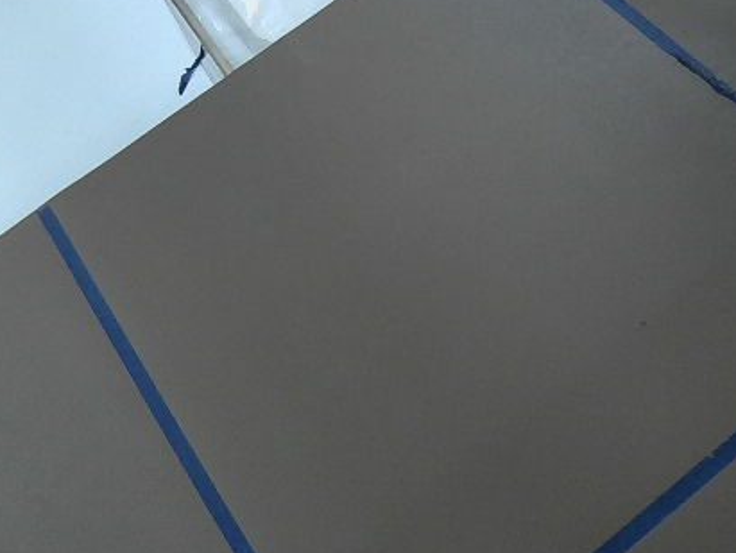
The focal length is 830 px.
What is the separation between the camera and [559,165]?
52.7 centimetres

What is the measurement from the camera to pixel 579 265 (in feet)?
1.644

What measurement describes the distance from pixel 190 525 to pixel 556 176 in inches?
11.97

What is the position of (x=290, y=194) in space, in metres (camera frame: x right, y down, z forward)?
(-0.051, -0.055, 0.556)

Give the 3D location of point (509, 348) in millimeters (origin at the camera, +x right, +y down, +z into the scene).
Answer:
(83, 42, 492)

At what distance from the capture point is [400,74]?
0.574 metres

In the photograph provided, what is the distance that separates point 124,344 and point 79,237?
0.291 ft

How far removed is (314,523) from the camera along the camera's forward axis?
0.479m

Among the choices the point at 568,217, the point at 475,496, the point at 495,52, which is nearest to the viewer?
the point at 475,496

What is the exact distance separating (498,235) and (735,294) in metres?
0.141

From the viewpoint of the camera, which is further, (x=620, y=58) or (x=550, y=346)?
(x=620, y=58)

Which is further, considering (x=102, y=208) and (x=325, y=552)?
(x=102, y=208)

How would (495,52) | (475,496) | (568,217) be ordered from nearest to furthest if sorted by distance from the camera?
(475,496) → (568,217) → (495,52)

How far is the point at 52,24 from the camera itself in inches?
31.09

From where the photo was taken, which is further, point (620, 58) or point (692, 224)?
point (620, 58)

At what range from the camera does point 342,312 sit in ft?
1.705

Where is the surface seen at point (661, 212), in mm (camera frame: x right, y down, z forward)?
(179, -39, 502)

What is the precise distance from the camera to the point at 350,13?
60.1 cm

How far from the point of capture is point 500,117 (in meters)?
0.547

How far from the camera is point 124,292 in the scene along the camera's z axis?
0.553 m

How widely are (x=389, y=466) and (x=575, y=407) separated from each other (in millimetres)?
111

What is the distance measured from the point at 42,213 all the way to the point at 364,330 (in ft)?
0.819

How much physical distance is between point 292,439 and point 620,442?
0.186m
